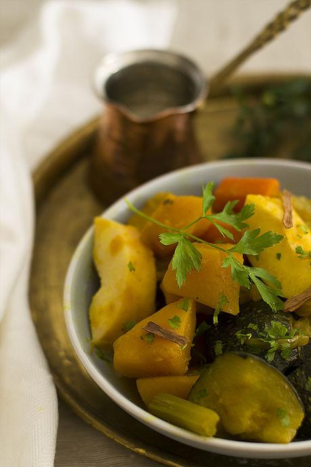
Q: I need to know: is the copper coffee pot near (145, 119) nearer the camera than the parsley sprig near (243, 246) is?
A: no
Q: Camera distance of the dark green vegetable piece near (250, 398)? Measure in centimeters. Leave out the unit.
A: 44.9
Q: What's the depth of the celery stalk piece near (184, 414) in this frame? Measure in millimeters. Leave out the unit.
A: 454
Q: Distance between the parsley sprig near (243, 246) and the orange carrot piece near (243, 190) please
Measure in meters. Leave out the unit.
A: 0.069
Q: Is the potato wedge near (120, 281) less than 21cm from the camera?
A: no
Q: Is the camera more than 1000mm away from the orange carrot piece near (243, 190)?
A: no
